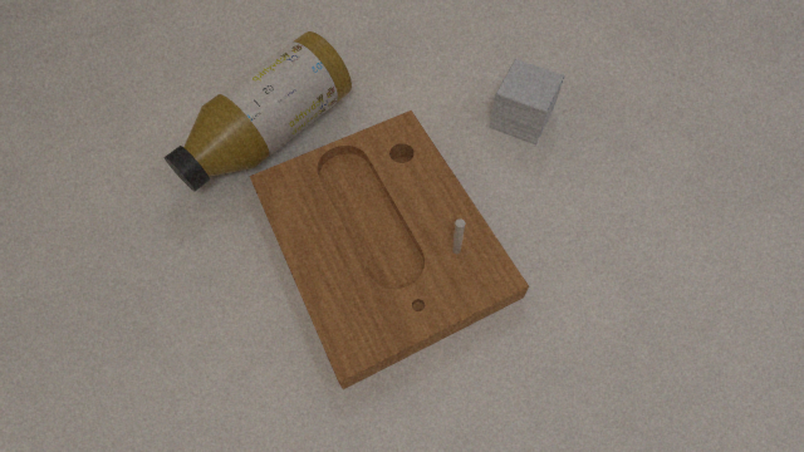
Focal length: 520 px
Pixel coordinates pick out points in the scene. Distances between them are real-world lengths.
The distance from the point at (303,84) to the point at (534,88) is 6.4 inches.
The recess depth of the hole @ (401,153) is 0.6 inches.
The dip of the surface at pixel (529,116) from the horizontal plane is 90°.
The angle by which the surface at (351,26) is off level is 0°.
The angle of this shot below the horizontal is 61°.
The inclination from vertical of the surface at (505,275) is 90°.
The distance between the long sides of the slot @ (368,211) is 1.5 inches.
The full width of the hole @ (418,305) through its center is 0.3 inches.
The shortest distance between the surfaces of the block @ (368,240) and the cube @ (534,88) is 2.1 inches.
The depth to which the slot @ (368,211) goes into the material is 0.4 inches.
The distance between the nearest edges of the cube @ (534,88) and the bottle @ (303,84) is 4.2 inches.
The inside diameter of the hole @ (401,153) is 0.7 inches.
